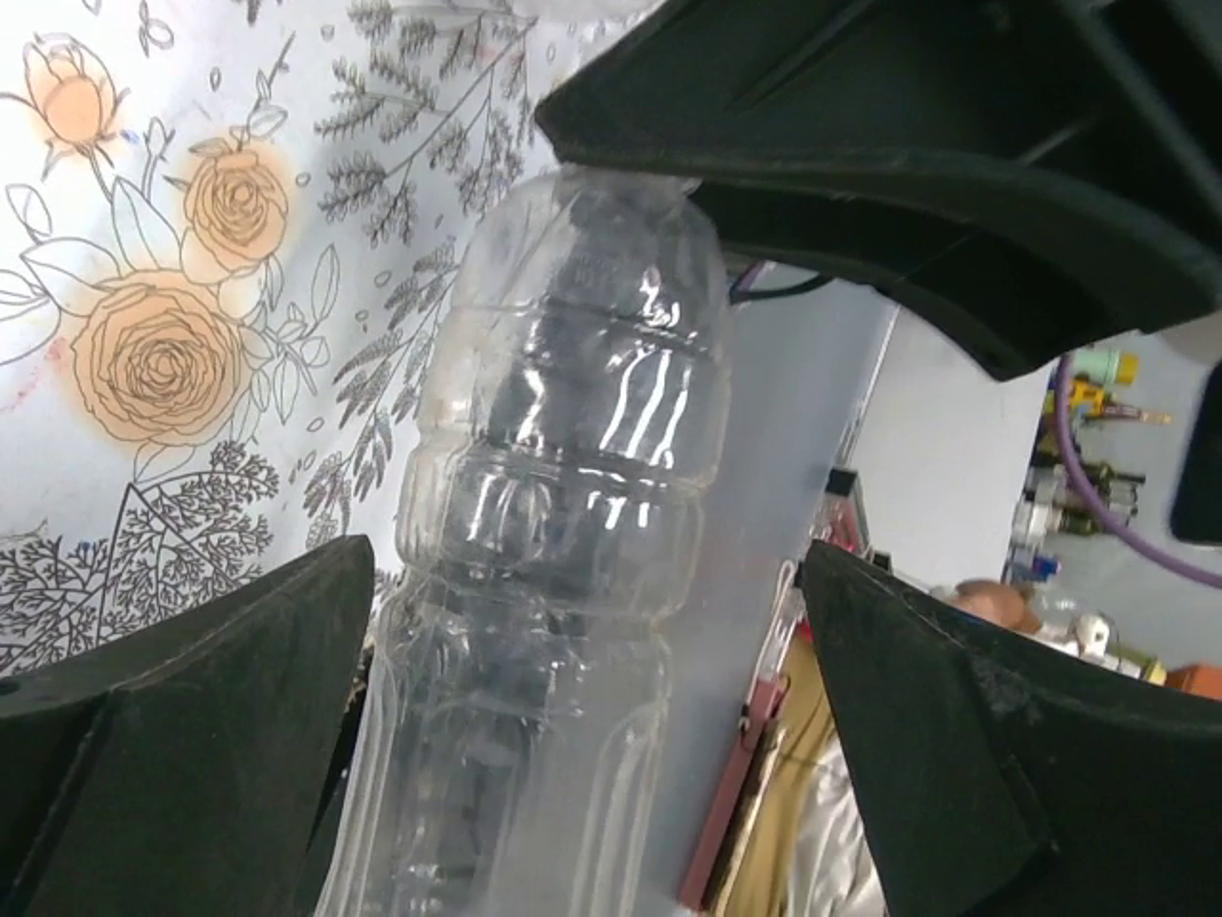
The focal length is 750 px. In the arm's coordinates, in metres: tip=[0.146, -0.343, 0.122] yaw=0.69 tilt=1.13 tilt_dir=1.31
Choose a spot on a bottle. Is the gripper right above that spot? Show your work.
Bottle: pixel (575, 402)
Where the gripper would land: (589, 556)
Error right in the image ≈ -0.012 m
Error up in the image ≈ 0.034 m
Image right, in the arm's axes = (cos(yaw), sin(yaw)) = (cos(0.69), sin(0.69)) = (0.771, 0.637)
Image up, in the arm's axes = (-sin(yaw), cos(yaw)) = (-0.637, 0.771)
Move = error right × image right + error up × image up = -0.012 × (0.771, 0.637) + 0.034 × (-0.637, 0.771) = (-0.031, 0.019) m
New position = tip + move = (0.146, -0.343) + (-0.031, 0.019) = (0.115, -0.324) m
Distance to move = √((-0.031)² + 0.019²) = 0.036 m
Lined up (within 0.02 m)? 0.036 ≥ 0.02, so no
